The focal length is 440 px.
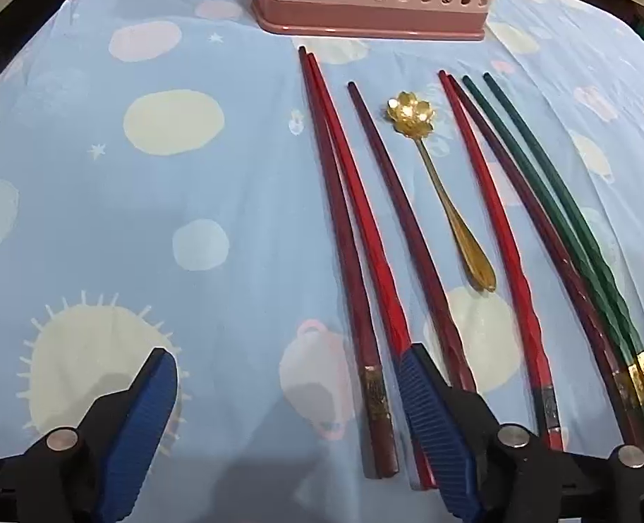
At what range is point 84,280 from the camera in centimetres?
15.4

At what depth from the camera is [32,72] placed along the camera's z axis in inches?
8.49

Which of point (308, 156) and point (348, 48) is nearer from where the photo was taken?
point (308, 156)

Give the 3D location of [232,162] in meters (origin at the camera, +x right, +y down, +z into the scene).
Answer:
(-0.041, -0.046, 0.195)

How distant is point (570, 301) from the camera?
17.9cm

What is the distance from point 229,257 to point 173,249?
23 millimetres

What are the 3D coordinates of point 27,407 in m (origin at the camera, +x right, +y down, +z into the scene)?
(-0.105, 0.055, 0.125)

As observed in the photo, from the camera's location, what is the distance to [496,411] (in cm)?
14.9

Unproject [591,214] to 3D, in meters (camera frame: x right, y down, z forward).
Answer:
(0.152, -0.024, 0.209)

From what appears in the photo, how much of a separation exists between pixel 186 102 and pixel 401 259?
0.138m

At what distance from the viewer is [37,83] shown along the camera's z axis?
210mm

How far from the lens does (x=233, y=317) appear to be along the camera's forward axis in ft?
0.514

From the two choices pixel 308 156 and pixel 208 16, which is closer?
pixel 308 156

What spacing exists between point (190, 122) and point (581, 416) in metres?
0.229

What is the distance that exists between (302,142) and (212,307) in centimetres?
9.5

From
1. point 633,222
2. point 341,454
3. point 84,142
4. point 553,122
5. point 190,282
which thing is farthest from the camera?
point 553,122

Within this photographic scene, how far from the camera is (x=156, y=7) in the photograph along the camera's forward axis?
26.3cm

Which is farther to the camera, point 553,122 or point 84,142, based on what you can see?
point 553,122

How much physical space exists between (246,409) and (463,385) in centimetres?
7.9

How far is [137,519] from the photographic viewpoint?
0.375 ft

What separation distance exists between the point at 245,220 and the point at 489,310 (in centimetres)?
10.9

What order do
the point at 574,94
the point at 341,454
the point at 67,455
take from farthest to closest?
the point at 574,94, the point at 341,454, the point at 67,455

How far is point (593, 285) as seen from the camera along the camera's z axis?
18.3 cm
